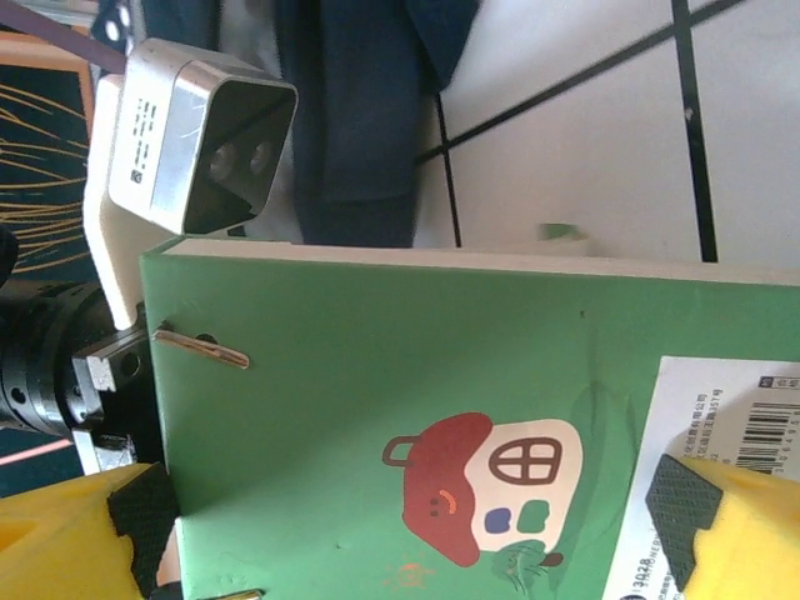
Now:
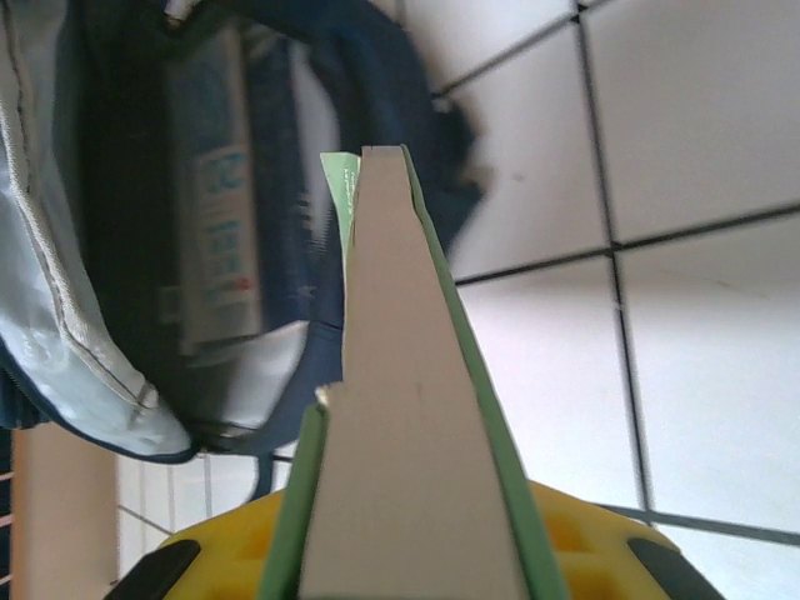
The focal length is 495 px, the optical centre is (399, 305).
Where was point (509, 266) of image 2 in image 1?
[538, 91]
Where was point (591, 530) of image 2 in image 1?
on the gripper
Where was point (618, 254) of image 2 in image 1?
[690, 30]
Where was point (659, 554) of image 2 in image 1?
on the gripper
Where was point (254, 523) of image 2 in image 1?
on the gripper
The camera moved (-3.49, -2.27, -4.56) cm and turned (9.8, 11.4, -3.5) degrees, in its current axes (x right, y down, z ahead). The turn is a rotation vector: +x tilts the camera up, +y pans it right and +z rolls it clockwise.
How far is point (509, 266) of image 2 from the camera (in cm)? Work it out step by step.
Same point in image 1: (538, 91)
Lens distortion: small
Corrected for the turn = (538, 91) rotated by (-9.8, -11.4, 3.5) degrees = (440, 196)
Shift in y = 196 - 266 = -70 px
Pixels from centre = 196 - 305 = -109 px
Depth = (focal length * move down - pixels from centre * move ahead) / shift = (495 * (-2.27) - (-109) * (-4.56)) / (-70) = (-1123.65 - 497.04) / (-70) = -1620.69 / (-70) = 23.2 cm
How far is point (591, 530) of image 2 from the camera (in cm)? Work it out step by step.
Same point in image 1: it moves with the camera, so can't triangulate
Estimated depth ~ 6.4 cm
